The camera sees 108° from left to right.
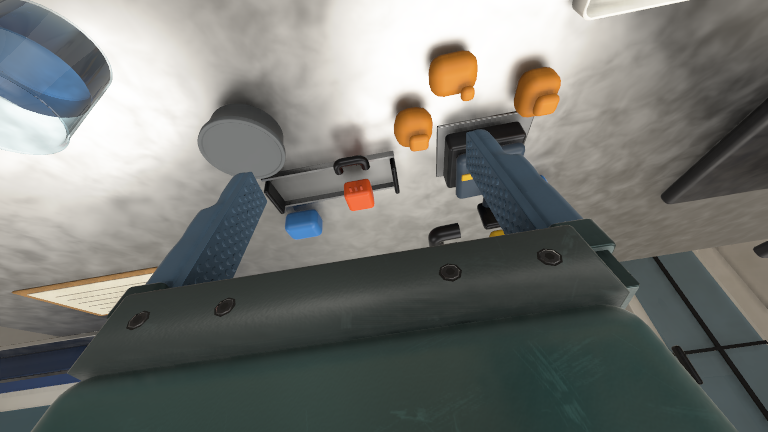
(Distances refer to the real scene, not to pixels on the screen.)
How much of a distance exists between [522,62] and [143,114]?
0.591 metres

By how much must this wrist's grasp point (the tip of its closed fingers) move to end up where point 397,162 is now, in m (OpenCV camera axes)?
(0.040, -0.085, 0.437)

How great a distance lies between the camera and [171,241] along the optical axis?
0.735 meters

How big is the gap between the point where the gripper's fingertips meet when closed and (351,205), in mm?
403

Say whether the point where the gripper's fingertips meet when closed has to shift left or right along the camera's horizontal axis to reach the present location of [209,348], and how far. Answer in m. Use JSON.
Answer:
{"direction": "left", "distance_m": 0.022}

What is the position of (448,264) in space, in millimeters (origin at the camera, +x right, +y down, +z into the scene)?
(14, 11, 62)

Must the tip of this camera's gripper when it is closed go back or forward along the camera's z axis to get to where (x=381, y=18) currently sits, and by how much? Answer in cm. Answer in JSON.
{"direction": "forward", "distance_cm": 21.7}

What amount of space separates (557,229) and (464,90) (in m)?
0.391

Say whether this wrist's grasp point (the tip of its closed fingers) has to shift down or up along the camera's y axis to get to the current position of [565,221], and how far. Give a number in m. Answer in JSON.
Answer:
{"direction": "down", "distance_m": 0.027}

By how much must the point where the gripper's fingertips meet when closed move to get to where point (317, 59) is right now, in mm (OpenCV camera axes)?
(-81, -195, 250)

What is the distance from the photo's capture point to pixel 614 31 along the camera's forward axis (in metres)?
0.414

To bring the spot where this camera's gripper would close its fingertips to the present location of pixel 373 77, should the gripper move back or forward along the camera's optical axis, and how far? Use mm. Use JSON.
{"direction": "forward", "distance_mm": 281}

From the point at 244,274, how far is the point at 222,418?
1009 millimetres

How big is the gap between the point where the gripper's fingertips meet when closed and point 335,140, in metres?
0.397

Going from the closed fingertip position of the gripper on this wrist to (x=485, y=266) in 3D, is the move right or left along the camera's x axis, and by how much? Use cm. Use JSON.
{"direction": "right", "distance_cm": 3.4}

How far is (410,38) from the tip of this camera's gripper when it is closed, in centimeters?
32.9

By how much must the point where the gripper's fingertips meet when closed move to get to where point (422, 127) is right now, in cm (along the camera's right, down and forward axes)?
(7.4, -11.7, 30.5)

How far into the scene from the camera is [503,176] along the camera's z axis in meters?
0.106

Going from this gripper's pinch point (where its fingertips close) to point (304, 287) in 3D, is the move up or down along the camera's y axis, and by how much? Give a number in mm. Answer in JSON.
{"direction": "down", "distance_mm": 41}

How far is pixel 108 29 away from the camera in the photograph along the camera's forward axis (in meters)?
0.345
